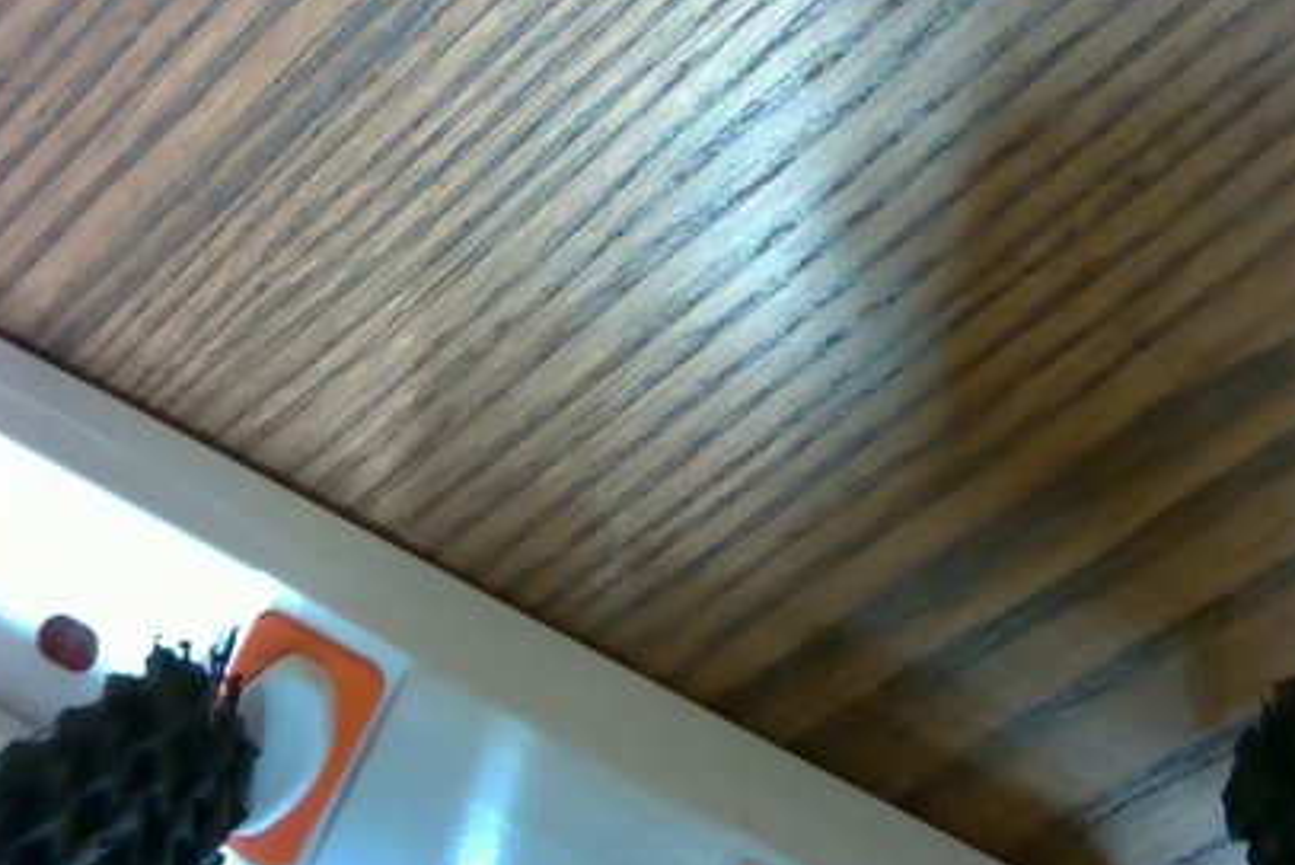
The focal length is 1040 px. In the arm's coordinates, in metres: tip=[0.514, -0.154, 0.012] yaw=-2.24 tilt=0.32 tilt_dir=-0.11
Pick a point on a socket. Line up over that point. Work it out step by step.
Socket: at (492, 738)
Spot straight below the gripper: (792, 645)
Gap right in the picture ≈ -0.027 m
Gap up in the picture ≈ -0.003 m
Picture right, in the arm's axes = (cos(yaw), sin(yaw)) = (cos(-2.24), sin(-2.24)) = (-0.620, -0.784)
Picture up, in the arm's axes = (-sin(yaw), cos(yaw)) = (0.784, -0.620)
Move = gap right × picture right + gap up × picture up = -0.027 × (-0.620, -0.784) + (-0.003) × (0.784, -0.620) = (0.014, 0.023) m
Goal = tip + move = (0.514, -0.154) + (0.014, 0.023) = (0.528, -0.131) m
Length of the move = √(0.014² + 0.023²) = 0.027 m
Lined up before moving (within 0.02 m)? 0.027 ≥ 0.02, so no
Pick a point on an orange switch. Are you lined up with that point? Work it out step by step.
Orange switch: at (301, 716)
Spot straight below the gripper: (792, 645)
Gap right in the picture ≈ -0.045 m
Gap up in the picture ≈ -0.003 m
Picture right, in the arm's axes = (cos(yaw), sin(yaw)) = (cos(-2.24), sin(-2.24)) = (-0.620, -0.784)
Picture up, in the arm's axes = (-sin(yaw), cos(yaw)) = (0.784, -0.620)
Move = gap right × picture right + gap up × picture up = -0.045 × (-0.620, -0.784) + (-0.003) × (0.784, -0.620) = (0.026, 0.037) m
Goal = tip + move = (0.514, -0.154) + (0.026, 0.037) = (0.540, -0.117) m
Length of the move = √(0.026² + 0.037²) = 0.045 m
Lined up (within 0.02 m)? 0.045 ≥ 0.02, so no
